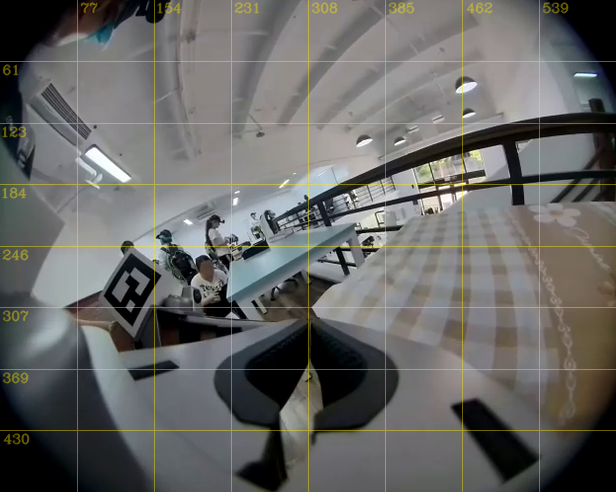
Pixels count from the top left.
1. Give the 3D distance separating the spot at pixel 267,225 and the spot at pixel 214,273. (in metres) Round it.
about 0.9 m
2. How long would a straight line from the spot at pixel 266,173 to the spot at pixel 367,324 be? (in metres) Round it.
about 4.4 m
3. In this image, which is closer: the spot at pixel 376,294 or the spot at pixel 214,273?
the spot at pixel 376,294
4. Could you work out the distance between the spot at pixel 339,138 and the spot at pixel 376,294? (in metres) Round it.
about 6.2 m
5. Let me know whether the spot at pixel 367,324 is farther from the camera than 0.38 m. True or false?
false
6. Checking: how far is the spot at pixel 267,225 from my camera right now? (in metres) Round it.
about 2.0 m
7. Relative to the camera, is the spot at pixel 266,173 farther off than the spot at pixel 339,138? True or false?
false
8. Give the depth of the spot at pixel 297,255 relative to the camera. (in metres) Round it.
about 0.7 m
